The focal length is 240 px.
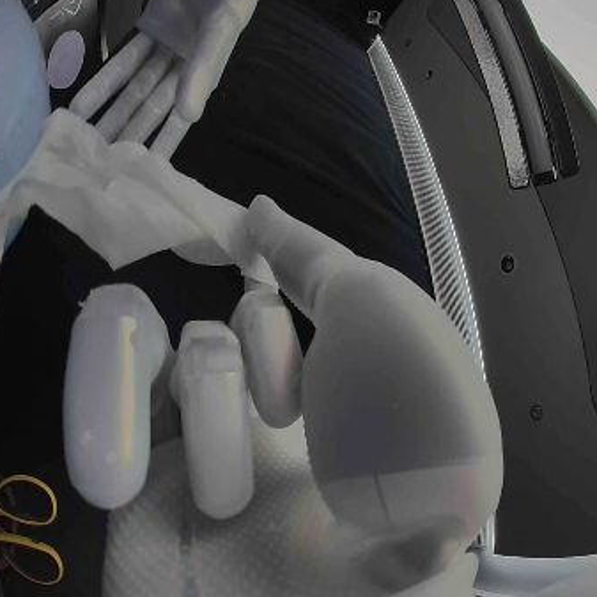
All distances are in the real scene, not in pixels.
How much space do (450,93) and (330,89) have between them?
0.922 metres

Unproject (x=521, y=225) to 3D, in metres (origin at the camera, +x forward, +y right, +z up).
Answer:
(0.941, 1.228, 0.325)

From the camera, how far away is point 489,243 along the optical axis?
3.638 feet

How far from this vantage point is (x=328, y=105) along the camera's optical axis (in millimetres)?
1282

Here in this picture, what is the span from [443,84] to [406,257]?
1238mm

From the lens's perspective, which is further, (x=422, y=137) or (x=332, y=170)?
(x=422, y=137)

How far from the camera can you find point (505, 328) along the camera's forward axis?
100.1 cm

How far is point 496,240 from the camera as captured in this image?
3.510 feet

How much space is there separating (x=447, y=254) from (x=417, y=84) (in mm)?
1260

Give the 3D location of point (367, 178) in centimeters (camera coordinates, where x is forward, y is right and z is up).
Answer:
(128.0, 39.7, 56.1)

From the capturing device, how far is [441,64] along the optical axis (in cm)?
134.2

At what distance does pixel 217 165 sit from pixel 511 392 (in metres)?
1.638

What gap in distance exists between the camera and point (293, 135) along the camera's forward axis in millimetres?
1028

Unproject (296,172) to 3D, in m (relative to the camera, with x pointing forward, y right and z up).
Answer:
(0.978, -0.010, 0.436)

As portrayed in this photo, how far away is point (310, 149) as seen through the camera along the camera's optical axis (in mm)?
1075

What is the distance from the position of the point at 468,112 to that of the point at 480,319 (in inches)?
44.80

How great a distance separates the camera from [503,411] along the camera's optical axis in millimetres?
951

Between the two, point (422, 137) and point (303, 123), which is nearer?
point (303, 123)

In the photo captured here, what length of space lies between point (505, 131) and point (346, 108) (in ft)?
4.416

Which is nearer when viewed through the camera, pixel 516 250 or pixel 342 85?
pixel 516 250

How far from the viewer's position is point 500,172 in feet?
3.405
